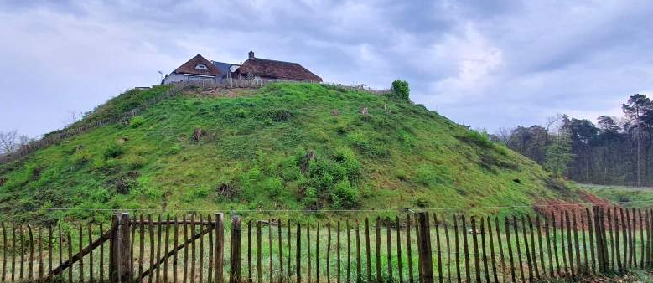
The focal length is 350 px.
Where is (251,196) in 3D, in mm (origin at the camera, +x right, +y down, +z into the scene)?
(-3384, 2454, 15080)

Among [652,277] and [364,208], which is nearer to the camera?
[652,277]

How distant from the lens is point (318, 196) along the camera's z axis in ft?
50.3

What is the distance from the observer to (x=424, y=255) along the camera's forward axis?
19.6 ft

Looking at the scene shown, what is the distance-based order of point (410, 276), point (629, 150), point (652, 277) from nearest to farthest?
point (410, 276) < point (652, 277) < point (629, 150)

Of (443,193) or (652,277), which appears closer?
(652,277)

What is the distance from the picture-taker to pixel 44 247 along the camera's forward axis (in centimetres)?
952

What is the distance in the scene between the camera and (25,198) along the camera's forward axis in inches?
599

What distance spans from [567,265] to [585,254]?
38 cm

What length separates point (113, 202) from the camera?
14.1 m

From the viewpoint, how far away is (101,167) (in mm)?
17878

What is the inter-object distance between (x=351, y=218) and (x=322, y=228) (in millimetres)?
1577

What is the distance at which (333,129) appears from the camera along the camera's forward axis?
2199cm

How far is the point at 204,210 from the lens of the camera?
13.7 meters

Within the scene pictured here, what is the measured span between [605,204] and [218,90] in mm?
28349

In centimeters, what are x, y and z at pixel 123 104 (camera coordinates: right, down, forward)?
(-1844, -337, 3004)

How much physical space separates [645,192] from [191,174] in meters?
42.4

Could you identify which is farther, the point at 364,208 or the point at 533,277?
the point at 364,208

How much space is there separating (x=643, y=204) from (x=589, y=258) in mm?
30875

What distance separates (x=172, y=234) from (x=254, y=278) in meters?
6.78

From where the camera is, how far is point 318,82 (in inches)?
1441

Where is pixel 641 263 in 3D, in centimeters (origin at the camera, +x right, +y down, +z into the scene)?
(635, 250, 749)

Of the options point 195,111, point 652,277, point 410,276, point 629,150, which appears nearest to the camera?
point 410,276
